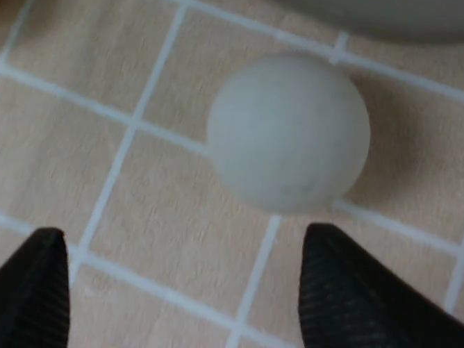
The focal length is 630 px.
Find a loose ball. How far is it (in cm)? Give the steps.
Location: (287, 130)
Endpoints: (214, 97), (363, 169)
Size in pixels = sqrt((363 - 214)^2 + (169 - 97)^2) = 165 px
Actual size ≈ 3.9 cm
Depth = focal length * actual size / size in pixels = 630 * 3.9 / 165 = 14.9 cm
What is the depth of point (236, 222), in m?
0.17
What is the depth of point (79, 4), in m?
0.20
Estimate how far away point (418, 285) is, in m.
0.17
